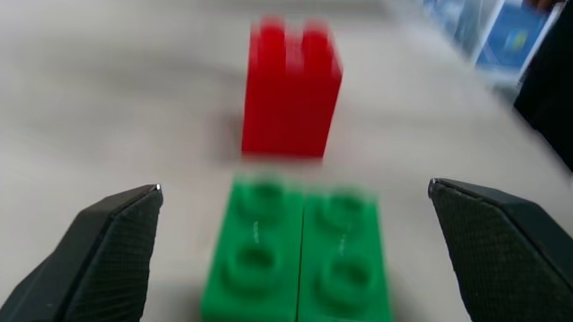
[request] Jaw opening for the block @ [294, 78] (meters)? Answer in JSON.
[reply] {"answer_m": 0.031}
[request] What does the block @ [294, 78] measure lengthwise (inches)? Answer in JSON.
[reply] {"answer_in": 1.8}
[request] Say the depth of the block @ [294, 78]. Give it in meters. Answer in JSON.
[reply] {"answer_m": 0.134}
